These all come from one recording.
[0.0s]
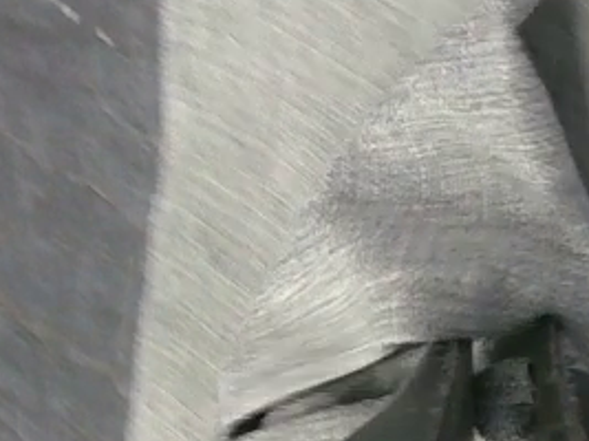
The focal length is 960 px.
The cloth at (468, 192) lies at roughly 145 mm from the camera.
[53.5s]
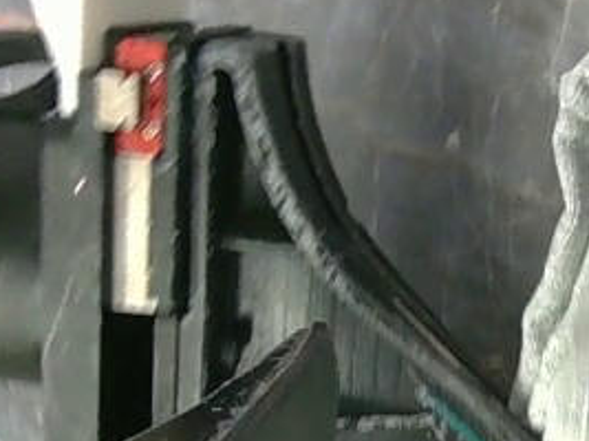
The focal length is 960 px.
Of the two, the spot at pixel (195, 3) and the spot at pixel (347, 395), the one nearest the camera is the spot at pixel (347, 395).
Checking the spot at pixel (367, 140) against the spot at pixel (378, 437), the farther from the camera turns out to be the spot at pixel (367, 140).
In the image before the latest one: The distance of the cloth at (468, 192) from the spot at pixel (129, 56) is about 109 mm.
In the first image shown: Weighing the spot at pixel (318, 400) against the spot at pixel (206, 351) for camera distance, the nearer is the spot at pixel (318, 400).
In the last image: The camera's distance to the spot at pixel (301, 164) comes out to 195 mm.
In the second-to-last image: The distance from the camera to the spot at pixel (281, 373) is 181 mm.
